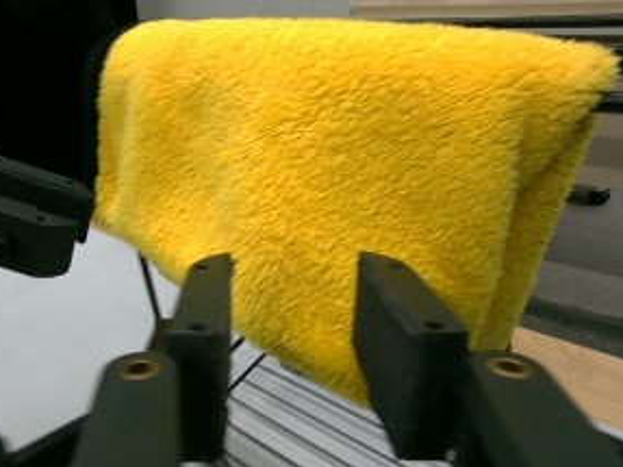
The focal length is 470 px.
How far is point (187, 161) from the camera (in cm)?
16.4
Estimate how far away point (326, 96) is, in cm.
13.2
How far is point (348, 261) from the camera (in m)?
0.122
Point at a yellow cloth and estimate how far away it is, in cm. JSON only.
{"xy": [315, 140], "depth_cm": 13.5}
